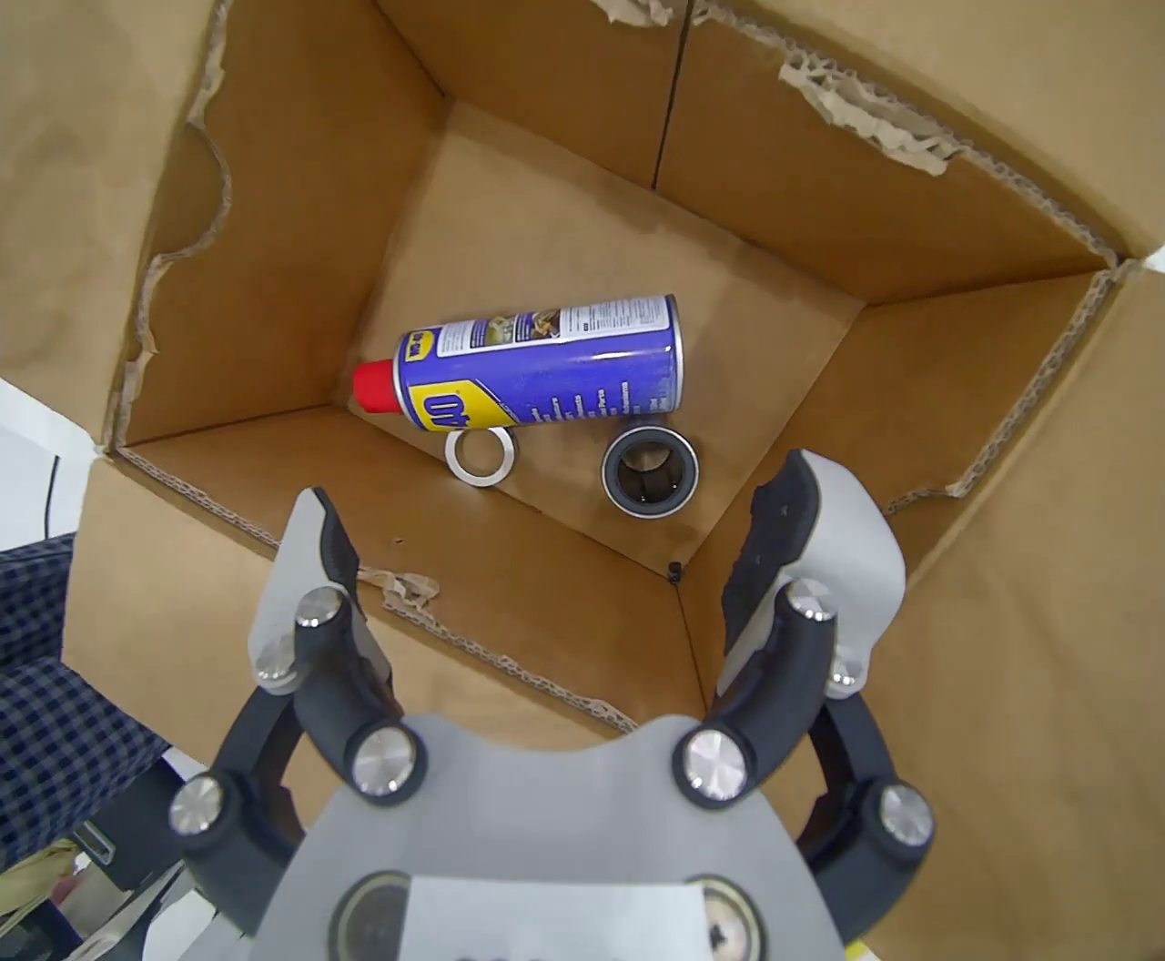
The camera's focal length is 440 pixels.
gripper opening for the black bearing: 51 mm
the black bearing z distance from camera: 260 mm
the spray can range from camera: 229 mm
